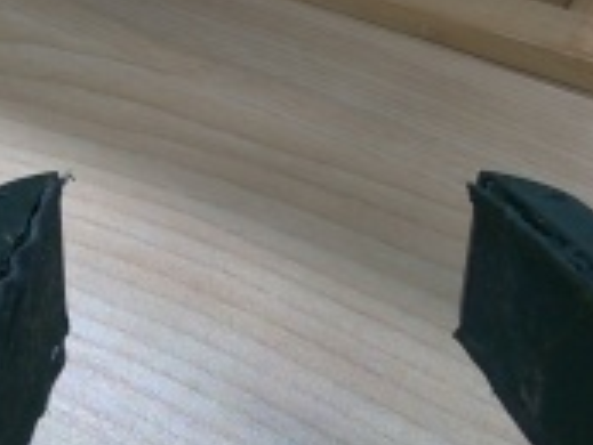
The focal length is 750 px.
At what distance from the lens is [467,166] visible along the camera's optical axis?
18.6cm

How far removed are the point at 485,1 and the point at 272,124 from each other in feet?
0.23

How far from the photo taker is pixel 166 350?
0.15m

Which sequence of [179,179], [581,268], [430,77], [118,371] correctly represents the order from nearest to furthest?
[581,268] → [118,371] → [179,179] → [430,77]

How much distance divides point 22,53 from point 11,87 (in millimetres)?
14

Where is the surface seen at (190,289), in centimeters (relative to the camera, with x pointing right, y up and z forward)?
(-2.3, -1.4, 15.9)

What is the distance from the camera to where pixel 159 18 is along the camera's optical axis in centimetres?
21.2

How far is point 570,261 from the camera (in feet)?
0.27

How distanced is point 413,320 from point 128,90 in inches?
3.71

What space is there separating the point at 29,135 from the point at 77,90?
0.063 feet

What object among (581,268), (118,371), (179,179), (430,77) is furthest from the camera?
(430,77)

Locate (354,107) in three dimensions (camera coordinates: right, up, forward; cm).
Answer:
(1.4, 3.0, 19.5)

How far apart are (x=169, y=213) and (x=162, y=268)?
1.5cm

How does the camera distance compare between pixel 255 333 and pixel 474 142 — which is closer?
pixel 255 333

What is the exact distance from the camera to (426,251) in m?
0.17

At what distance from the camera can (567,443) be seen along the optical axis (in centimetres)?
8.3

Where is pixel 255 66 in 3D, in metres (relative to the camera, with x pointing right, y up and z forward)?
(-0.012, 0.043, 0.202)

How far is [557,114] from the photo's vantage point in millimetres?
199

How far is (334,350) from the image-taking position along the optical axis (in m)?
0.15

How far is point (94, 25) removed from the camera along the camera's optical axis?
209 millimetres

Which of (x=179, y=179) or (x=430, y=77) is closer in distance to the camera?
(x=179, y=179)
